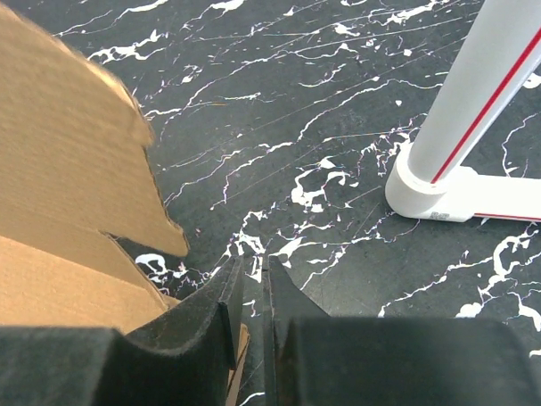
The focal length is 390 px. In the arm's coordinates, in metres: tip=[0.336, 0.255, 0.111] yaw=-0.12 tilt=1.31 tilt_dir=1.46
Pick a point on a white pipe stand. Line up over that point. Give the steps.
White pipe stand: pixel (436, 189)
Where the gripper would land: (265, 311)
Error right in the picture: about 0.095 m
Error up in the picture: about 0.051 m
Picture right, in the arm's axes = (cos(yaw), sin(yaw)) = (cos(-0.12), sin(-0.12)) = (0.993, -0.120)
Picture up, in the arm's axes = (-sin(yaw), cos(yaw)) = (0.120, 0.993)
Move = error right * picture right + error up * picture up = 0.095 * (0.993, -0.120) + 0.051 * (0.120, 0.993) = (0.100, 0.039) m
Target = tip + move = (0.336, 0.255) + (0.100, 0.039) = (0.436, 0.294) m
Distance to move = sqrt(0.100^2 + 0.039^2) = 0.107 m
Lined up already (within 0.02 m)? 0.107 >= 0.02, so no
